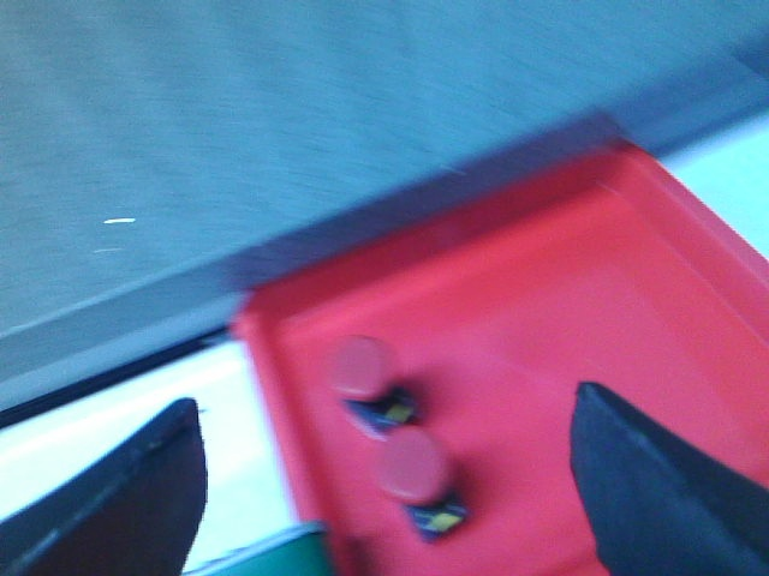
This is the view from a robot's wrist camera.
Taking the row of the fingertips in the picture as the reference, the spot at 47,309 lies above it.
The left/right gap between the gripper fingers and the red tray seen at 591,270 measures 14.3 centimeters right.
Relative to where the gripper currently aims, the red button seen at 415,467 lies 1.2 centimeters right and 11.6 centimeters down.
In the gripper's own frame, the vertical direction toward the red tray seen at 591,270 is down.
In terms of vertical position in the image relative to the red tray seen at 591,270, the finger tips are further down.
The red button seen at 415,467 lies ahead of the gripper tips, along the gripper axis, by 13.6 centimeters.
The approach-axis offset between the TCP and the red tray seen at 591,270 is 29.6 centimeters.
